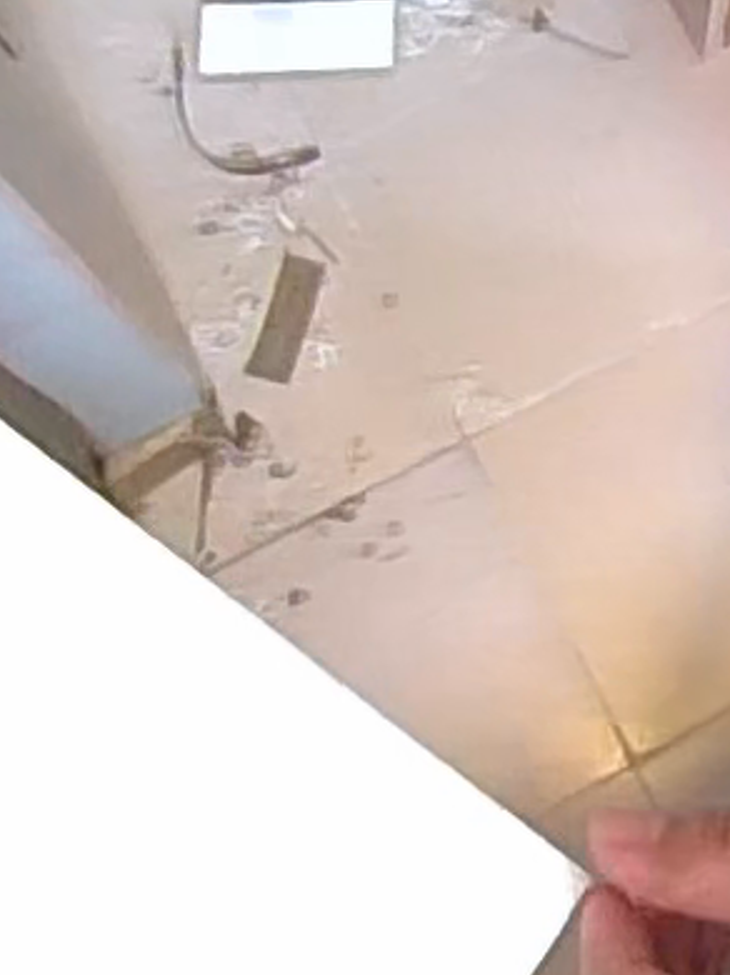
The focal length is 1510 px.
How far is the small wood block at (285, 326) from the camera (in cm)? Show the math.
Edges: (307, 255), (264, 382)
Physical span ~ 12.0 cm
Span in pixels = sqrt((307 - 264)**2 + (382 - 255)**2) = 134 px
Depth = focal length * physical span / span in pixels = 1510 * 12.0 / 134 = 135.2 cm
